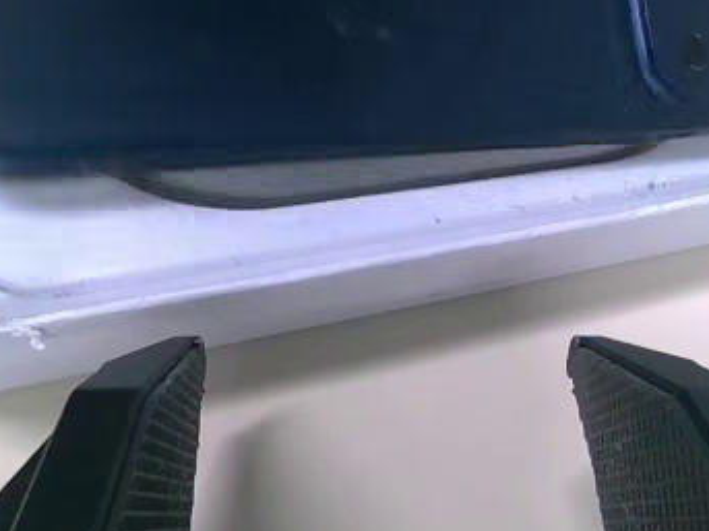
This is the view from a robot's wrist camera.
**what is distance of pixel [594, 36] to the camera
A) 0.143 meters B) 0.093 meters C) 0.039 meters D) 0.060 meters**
A

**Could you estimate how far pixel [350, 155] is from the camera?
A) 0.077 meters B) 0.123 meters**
B

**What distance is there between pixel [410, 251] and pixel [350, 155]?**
0.017 meters

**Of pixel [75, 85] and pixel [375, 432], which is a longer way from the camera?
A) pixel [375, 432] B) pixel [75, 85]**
A

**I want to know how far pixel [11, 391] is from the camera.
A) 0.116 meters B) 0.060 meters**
A

